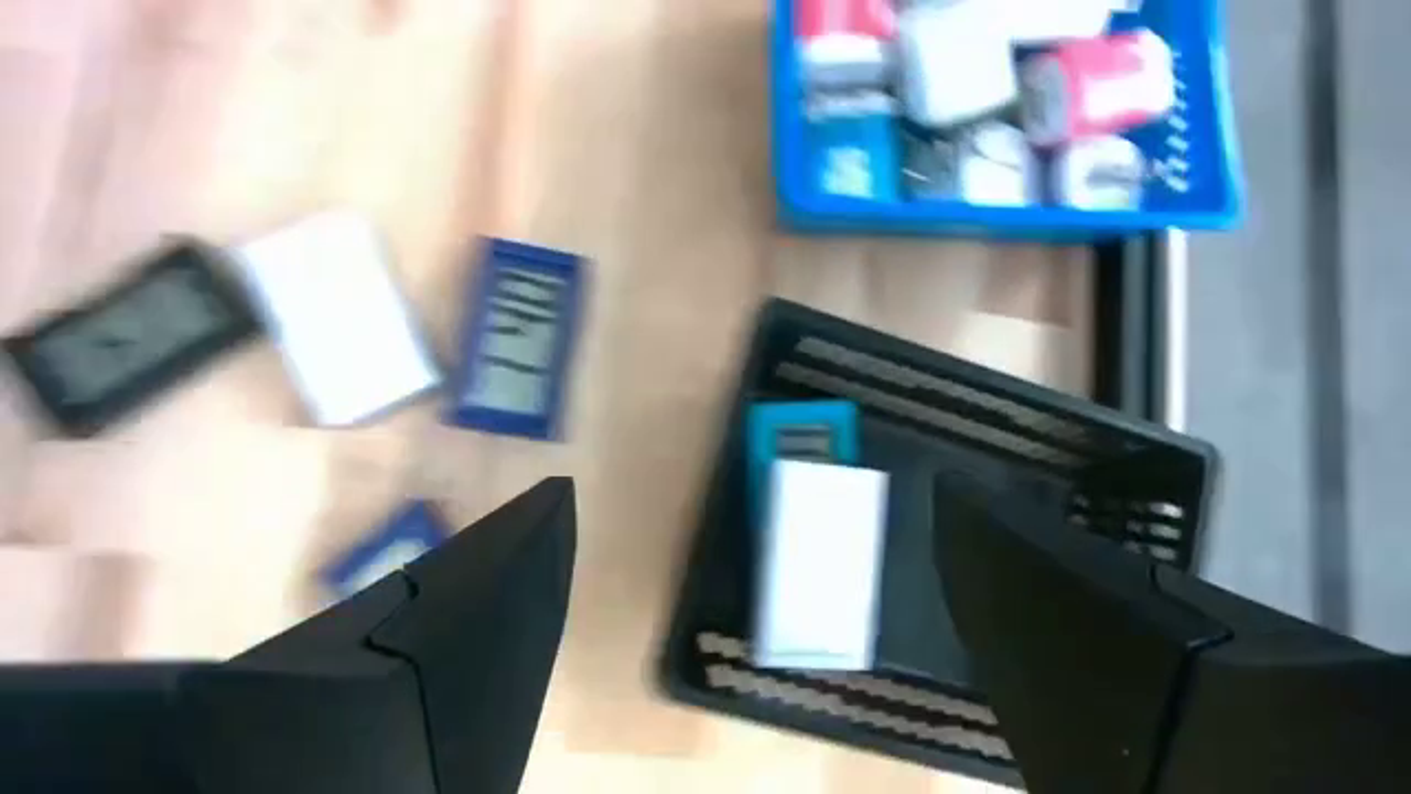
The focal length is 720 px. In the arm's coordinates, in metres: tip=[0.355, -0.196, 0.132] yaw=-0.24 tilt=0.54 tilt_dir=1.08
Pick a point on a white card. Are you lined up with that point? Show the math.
White card: pixel (331, 301)
Where the gripper would land: (671, 516)
Error right in the image ≈ -0.109 m
Error up in the image ≈ 0.065 m
Image right, in the arm's axes = (cos(yaw), sin(yaw)) = (cos(-0.24), sin(-0.24)) = (0.971, -0.238)
Image up, in the arm's axes = (-sin(yaw), cos(yaw)) = (0.238, 0.971)
Move = error right · image right + error up · image up = -0.109 · (0.971, -0.238) + 0.065 · (0.238, 0.971) = (-0.090, 0.089) m
Goal = tip + move = (0.355, -0.196) + (-0.090, 0.089) = (0.265, -0.107) m
Distance to move = √((-0.090)² + 0.089²) = 0.127 m
Lined up (within 0.02 m)? 0.127 ≥ 0.02, so no
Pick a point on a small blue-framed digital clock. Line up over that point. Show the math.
Small blue-framed digital clock: pixel (525, 290)
Where the gripper would land: (671, 516)
Error right in the image ≈ -0.051 m
Error up in the image ≈ 0.072 m
Image right, in the arm's axes = (cos(yaw), sin(yaw)) = (cos(-0.24), sin(-0.24)) = (0.971, -0.238)
Image up, in the arm's axes = (-sin(yaw), cos(yaw)) = (0.238, 0.971)
Move = error right · image right + error up · image up = -0.051 · (0.971, -0.238) + 0.072 · (0.238, 0.971) = (-0.032, 0.082) m
Goal = tip + move = (0.355, -0.196) + (-0.032, 0.082) = (0.323, -0.114) m
Distance to move = √((-0.032)² + 0.082²) = 0.088 m
Lined up to begin with (within 0.02 m)? 0.088 ≥ 0.02, so no
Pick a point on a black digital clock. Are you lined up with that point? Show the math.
Black digital clock: pixel (111, 351)
Where the gripper would land: (671, 516)
Error right in the image ≈ -0.170 m
Error up in the image ≈ 0.047 m
Image right, in the arm's axes = (cos(yaw), sin(yaw)) = (cos(-0.24), sin(-0.24)) = (0.971, -0.238)
Image up, in the arm's axes = (-sin(yaw), cos(yaw)) = (0.238, 0.971)
Move = error right · image right + error up · image up = -0.170 · (0.971, -0.238) + 0.047 · (0.238, 0.971) = (-0.154, 0.086) m
Goal = tip + move = (0.355, -0.196) + (-0.154, 0.086) = (0.201, -0.110) m
Distance to move = √((-0.154)² + 0.086²) = 0.176 m
Lined up (within 0.02 m)? 0.176 ≥ 0.02, so no
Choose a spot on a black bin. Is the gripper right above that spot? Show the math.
Black bin: pixel (1099, 466)
Where the gripper would land: (671, 516)
Error right in the image ≈ 0.149 m
Error up in the image ≈ 0.018 m
Image right, in the arm's axes = (cos(yaw), sin(yaw)) = (cos(-0.24), sin(-0.24)) = (0.971, -0.238)
Image up, in the arm's axes = (-sin(yaw), cos(yaw)) = (0.238, 0.971)
Move = error right · image right + error up · image up = 0.149 · (0.971, -0.238) + 0.018 · (0.238, 0.971) = (0.149, -0.018) m
Goal = tip + move = (0.355, -0.196) + (0.149, -0.018) = (0.504, -0.214) m
Distance to move = √(0.149² + (-0.018)²) = 0.150 m
Lined up (within 0.02 m)? 0.150 ≥ 0.02, so no
